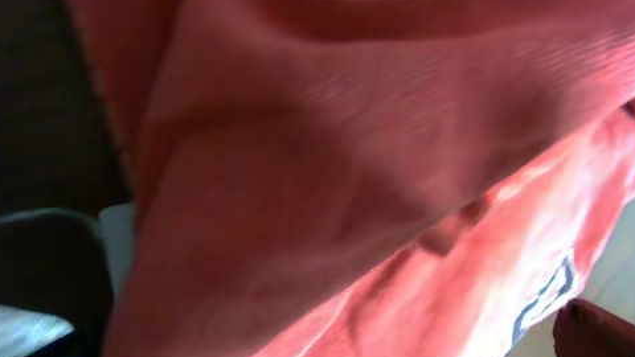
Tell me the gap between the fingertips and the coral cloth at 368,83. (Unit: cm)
5.3 cm
